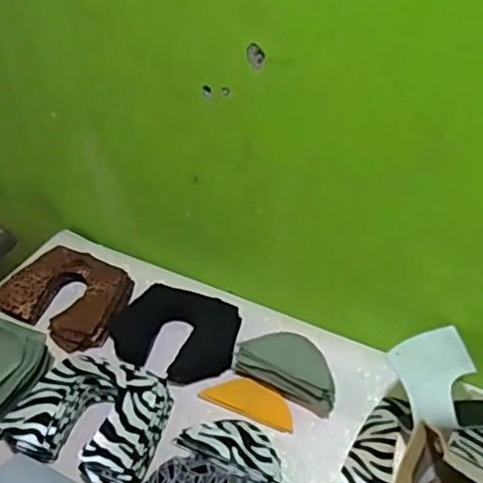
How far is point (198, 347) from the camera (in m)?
0.78
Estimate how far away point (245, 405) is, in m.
0.72
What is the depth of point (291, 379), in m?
0.69
